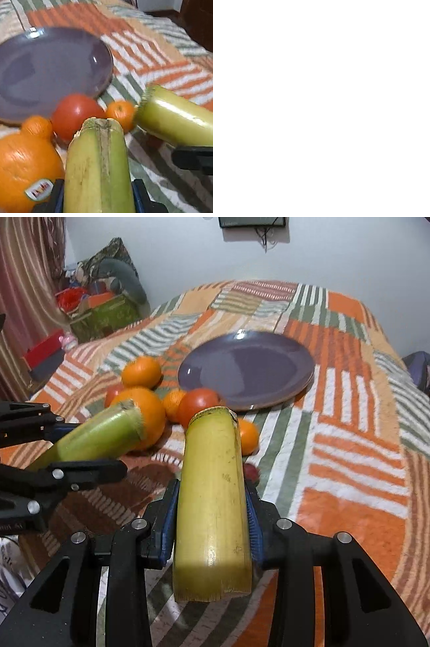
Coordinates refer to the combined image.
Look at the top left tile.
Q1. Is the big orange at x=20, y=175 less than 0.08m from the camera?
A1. No.

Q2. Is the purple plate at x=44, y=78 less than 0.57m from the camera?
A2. Yes.

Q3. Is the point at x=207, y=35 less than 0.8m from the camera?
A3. No.

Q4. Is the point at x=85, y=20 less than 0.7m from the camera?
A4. Yes.

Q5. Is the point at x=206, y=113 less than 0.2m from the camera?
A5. Yes.

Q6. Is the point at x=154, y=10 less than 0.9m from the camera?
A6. No.

